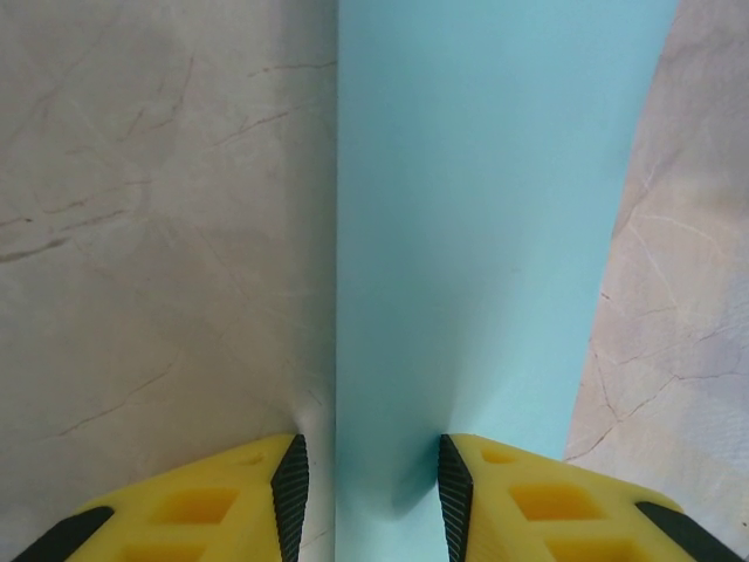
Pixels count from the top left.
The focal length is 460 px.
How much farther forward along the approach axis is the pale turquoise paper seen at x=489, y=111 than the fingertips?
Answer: Estimated 1.0 in.
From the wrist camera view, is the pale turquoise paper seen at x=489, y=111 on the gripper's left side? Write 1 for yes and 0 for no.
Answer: 0
